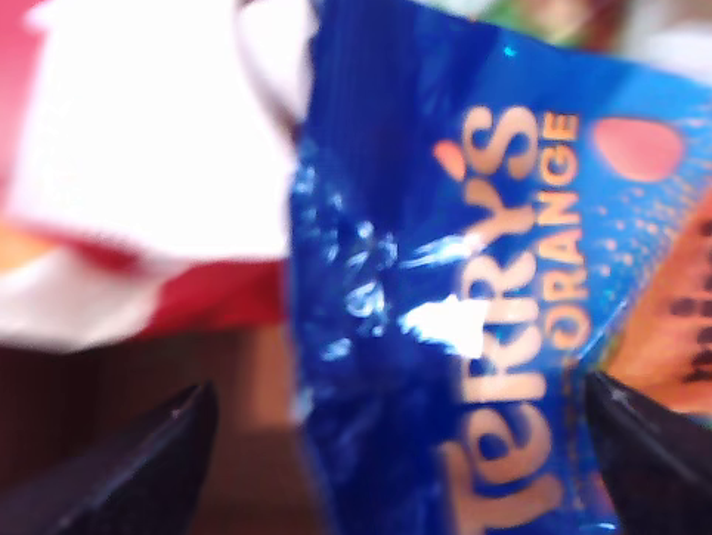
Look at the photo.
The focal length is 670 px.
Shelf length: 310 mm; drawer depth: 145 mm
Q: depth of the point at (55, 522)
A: About 8.4 cm.
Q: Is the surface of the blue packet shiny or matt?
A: The blue packet has a shiny surface.
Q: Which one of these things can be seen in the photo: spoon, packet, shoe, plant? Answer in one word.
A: Packet
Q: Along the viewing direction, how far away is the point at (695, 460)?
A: About 9.4 cm.
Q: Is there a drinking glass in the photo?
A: No, there is no drinking glass in view.
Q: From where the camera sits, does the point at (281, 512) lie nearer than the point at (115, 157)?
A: No.
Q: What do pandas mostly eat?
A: Pandas mostly eat bamboo.
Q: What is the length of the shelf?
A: 310 mm
